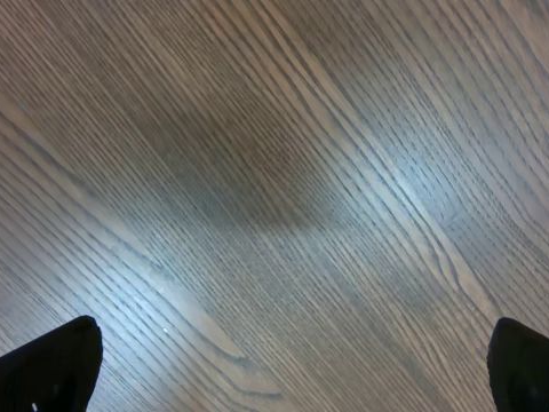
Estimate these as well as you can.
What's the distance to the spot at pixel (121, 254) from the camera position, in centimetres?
25.0 cm
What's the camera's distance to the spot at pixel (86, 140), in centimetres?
23.5 cm
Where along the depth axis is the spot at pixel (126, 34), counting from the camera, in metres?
0.221 m
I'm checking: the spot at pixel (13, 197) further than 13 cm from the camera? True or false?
True
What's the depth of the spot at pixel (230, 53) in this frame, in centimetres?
22.2 cm
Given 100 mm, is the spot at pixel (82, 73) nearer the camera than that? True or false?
False
